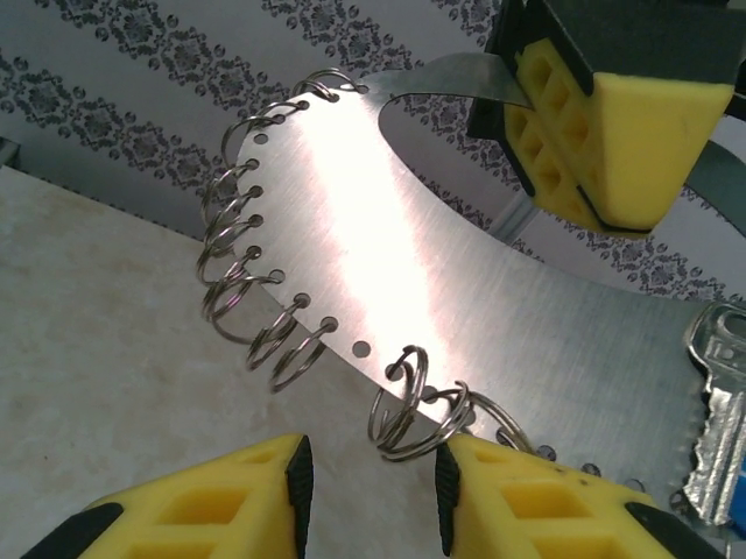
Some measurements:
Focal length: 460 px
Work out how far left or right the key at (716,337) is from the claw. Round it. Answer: Taken left-right from the claw, the key at (716,337) is located 4 in to the right.
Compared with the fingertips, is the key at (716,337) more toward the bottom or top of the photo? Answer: The key at (716,337) is closer to the top edge than the fingertips.
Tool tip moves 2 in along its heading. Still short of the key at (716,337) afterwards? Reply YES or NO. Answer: NO
